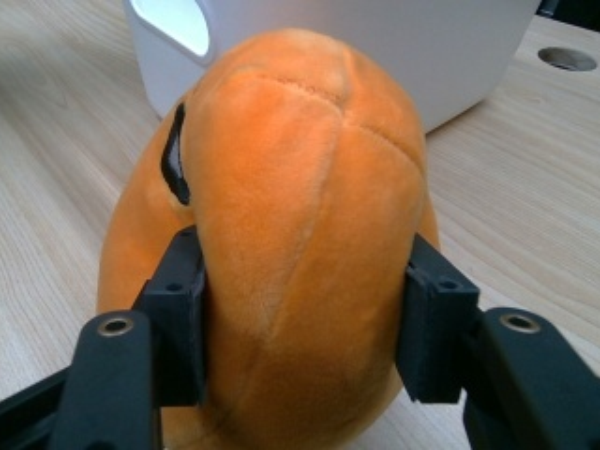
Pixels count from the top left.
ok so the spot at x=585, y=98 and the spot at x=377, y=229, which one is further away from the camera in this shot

the spot at x=585, y=98

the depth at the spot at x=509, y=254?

approx. 23.6 centimetres

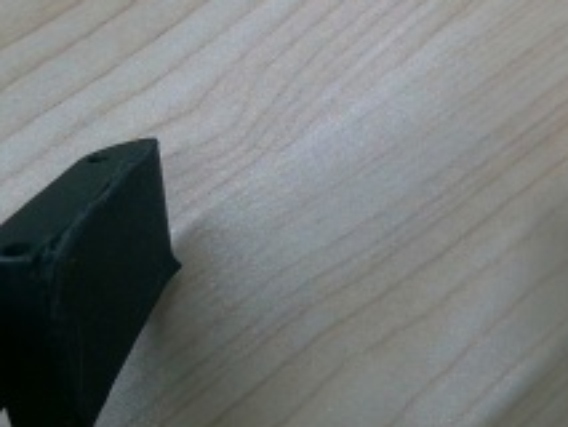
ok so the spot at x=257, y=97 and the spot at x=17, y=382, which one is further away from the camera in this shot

the spot at x=257, y=97

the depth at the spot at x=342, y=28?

approx. 12.4 centimetres

